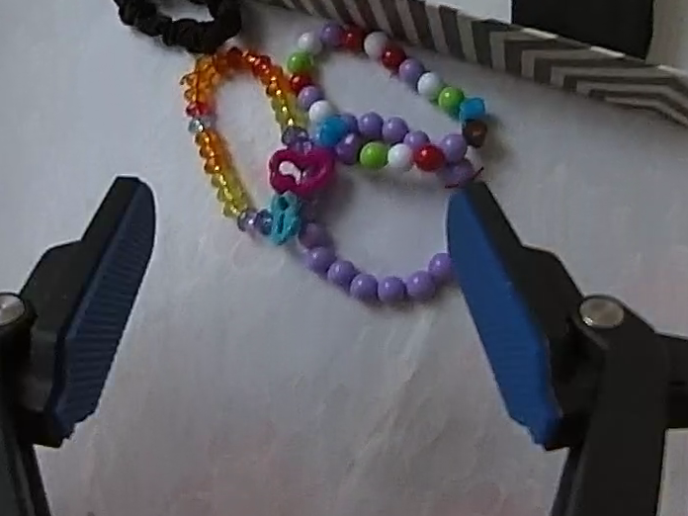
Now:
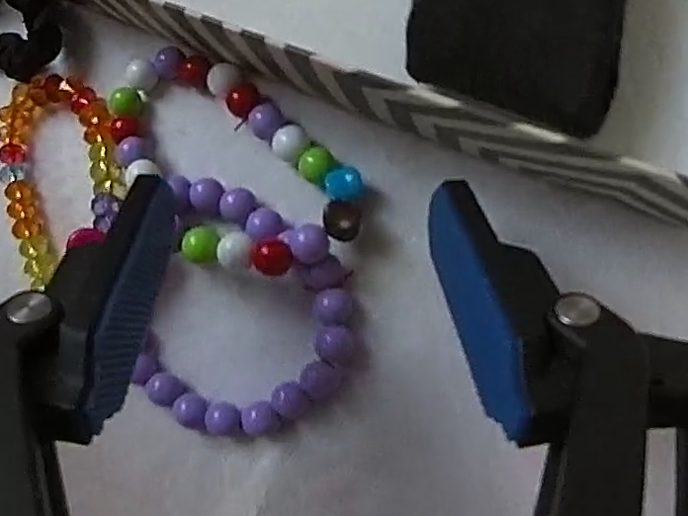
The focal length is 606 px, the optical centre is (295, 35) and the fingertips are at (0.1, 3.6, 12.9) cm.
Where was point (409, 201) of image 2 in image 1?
[516, 123]
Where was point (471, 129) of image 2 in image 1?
[561, 56]
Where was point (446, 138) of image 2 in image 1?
[541, 72]
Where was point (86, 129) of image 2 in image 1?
[266, 85]
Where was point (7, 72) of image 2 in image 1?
[189, 48]
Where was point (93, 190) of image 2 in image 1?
[279, 129]
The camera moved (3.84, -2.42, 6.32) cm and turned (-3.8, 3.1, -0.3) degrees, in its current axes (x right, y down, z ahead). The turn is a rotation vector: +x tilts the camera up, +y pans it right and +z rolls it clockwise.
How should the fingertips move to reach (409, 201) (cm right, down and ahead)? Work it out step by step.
Match in image 1: (516, 123)
Lens distortion: small
Without the rotation = (516, 123) rotated by (3.8, -3.1, 0.3) degrees = (478, 82)
Shift in y = 82 - 201 = -119 px
Pixels from centre = 82 - 35 = 47 px
Depth = (focal length * move down - pixels from centre * move ahead) / shift = (606 * (-2.42) - 47 * 6.32) / (-119) = (-1466.52 - 297.04) / (-119) = -1763.56 / (-119) = 14.8 cm
Right of the camera ≈ 2.9 cm
Down from the camera ≈ 4.2 cm
From the fingertips = (right, down, depth) - fingertips = (2.9, 4.2, 14.8) - (0.1, 3.6, 12.9) = (2.8, 0.6, 1.9) cm
Between the fingers? no
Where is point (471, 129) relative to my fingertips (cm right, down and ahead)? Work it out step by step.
Match in image 1: (561, 56)
Lens distortion: large, but it has little effect on this depth
Without the rotation = (561, 56) rotated by (3.8, -3.1, 0.3) degrees = (523, 17)
Shift in y = 17 - 129 = -112 px
Pixels from centre = 17 - 35 = -18 px
Depth = (focal length * move down - pixels from centre * move ahead) / shift = (606 * (-2.42) - (-18) * 6.32) / (-112) = (-1466.52 - (-113.76)) / (-112) = -1352.76 / (-112) = 12.1 cm
Right of the camera = (x - centre x) * depth / focal length = (471 - 295) * 12.1 / 606 = 3.5 cm
Down from the camera = (y - centre y) * depth / focal length = (129 - 35) * 12.1 / 606 = 1.9 cm
From the fingertips = (right, down, depth) - fingertips = (3.5, 1.9, 12.1) - (0.1, 3.6, 12.9) = (3.4, -1.7, -0.8) cm
Between the fingers? no
